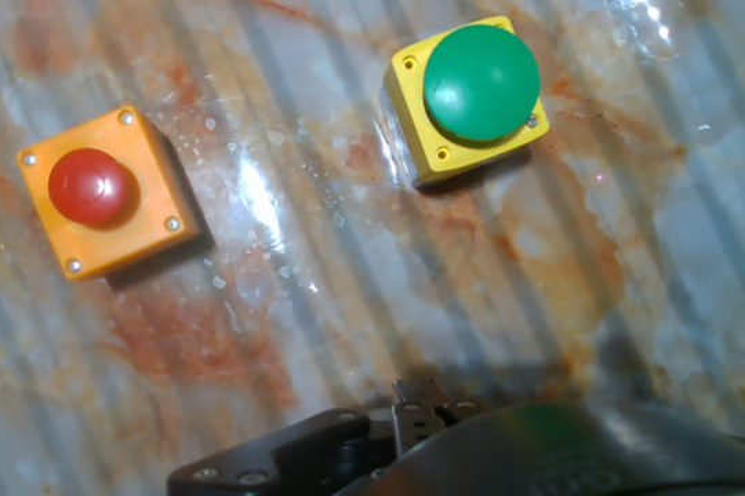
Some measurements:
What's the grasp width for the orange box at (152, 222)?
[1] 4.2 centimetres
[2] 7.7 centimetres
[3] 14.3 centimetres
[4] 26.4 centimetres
[2] 7.7 centimetres
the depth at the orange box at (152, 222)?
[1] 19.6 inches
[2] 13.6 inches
[2] 13.6 inches
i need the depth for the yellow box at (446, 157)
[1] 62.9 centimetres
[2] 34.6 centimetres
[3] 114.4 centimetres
[2] 34.6 centimetres
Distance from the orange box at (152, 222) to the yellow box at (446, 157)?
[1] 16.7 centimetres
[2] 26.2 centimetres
[1] 16.7 centimetres
